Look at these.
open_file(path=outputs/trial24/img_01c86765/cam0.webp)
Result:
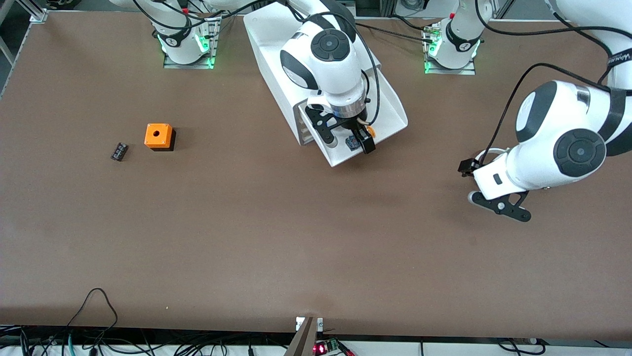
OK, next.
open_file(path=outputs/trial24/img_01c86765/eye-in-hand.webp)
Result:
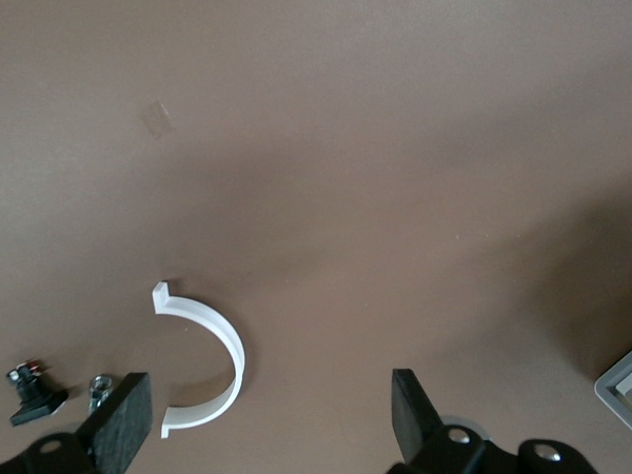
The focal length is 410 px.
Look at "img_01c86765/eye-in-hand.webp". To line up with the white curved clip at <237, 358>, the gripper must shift left.
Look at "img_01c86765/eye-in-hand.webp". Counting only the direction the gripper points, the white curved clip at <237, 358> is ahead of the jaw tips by 266 mm.
